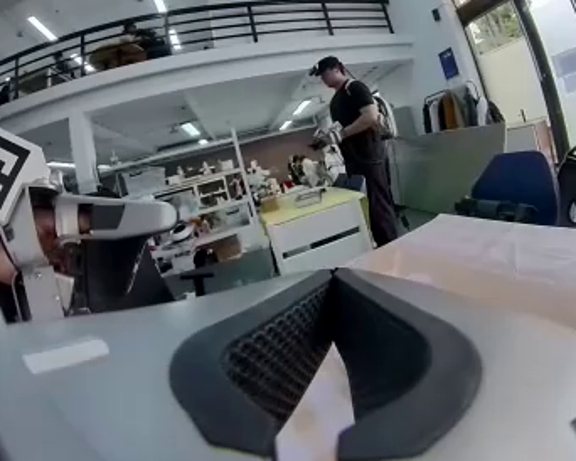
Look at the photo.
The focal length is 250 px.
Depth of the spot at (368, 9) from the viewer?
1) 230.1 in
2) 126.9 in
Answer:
2) 126.9 in
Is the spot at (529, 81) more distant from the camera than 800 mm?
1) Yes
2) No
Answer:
1) Yes
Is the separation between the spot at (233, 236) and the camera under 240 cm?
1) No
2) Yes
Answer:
1) No
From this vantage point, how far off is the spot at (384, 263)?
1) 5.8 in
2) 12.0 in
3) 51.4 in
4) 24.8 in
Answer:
4) 24.8 in
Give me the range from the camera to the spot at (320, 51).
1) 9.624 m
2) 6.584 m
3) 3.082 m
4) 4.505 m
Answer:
3) 3.082 m
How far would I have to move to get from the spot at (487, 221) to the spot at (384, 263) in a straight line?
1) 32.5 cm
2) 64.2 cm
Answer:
1) 32.5 cm
